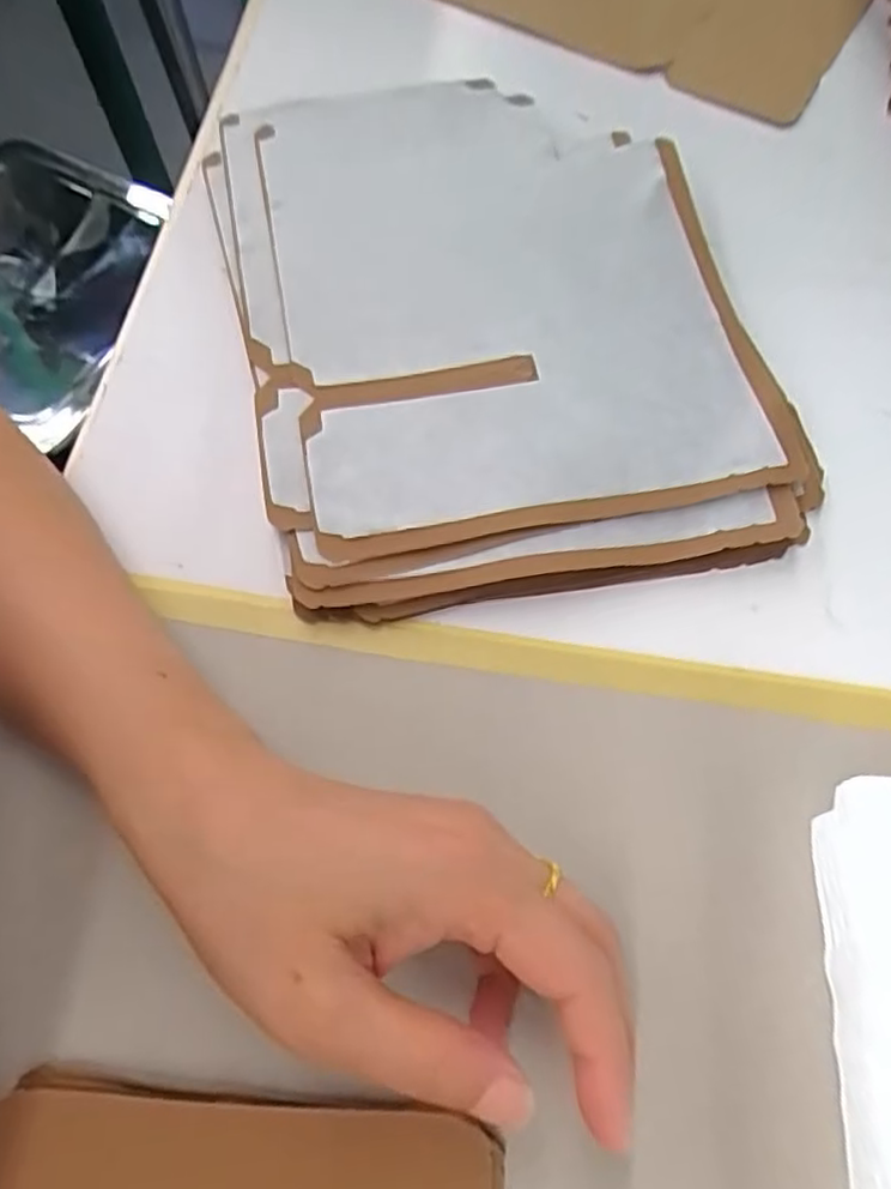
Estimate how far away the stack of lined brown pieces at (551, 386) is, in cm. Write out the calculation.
Edges: (263, 503), (793, 405)
Physical span ≈ 23.3 cm
Span in the image = √((793 - 263)² + (503 - 405)²) = 539 px
Focal length ≈ 800 px
Distance = focal length · physical span / span in the image = 800 · 23.3 / 539 = 34.6 cm
